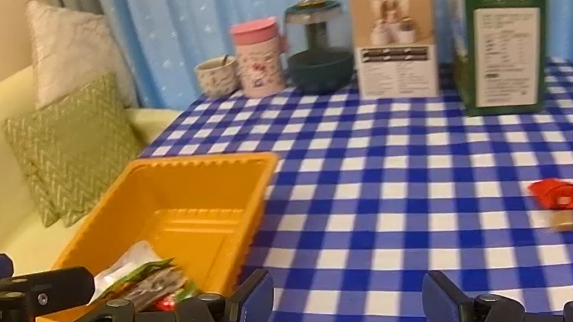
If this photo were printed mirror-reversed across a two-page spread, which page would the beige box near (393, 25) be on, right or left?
Left
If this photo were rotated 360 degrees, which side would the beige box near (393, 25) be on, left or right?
Right
